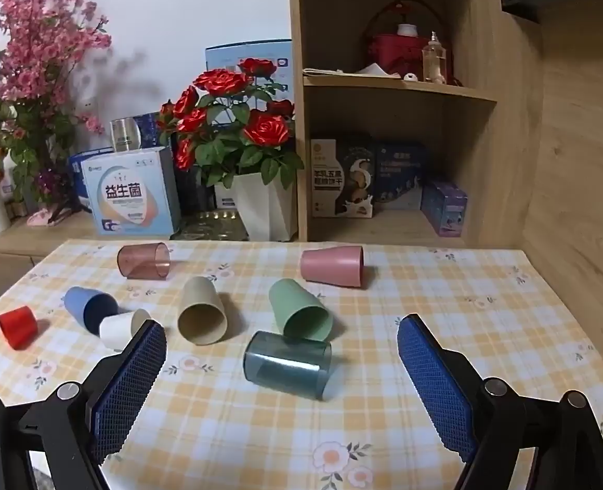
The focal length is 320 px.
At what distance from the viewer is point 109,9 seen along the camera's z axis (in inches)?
29.84

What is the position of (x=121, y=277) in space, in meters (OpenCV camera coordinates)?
(-0.371, 0.069, 0.591)

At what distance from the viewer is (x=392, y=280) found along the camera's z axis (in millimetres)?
582

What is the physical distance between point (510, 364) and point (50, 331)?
748 millimetres

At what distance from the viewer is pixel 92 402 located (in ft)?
0.203

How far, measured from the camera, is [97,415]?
2.33 inches

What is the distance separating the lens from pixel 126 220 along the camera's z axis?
811 mm

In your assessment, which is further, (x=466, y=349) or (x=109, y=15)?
(x=109, y=15)

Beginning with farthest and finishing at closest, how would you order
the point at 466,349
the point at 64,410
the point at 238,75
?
the point at 238,75
the point at 466,349
the point at 64,410

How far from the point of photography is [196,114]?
0.536 m

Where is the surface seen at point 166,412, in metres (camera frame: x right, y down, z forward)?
(-0.160, 0.204, 0.325)

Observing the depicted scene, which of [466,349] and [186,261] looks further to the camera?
[186,261]

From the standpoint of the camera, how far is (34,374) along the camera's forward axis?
0.334 meters

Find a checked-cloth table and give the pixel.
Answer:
(389,414)

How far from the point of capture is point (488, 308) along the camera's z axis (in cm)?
49.1

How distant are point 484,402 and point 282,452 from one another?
29.5 cm

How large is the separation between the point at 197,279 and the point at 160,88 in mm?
767

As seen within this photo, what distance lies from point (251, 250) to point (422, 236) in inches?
17.10
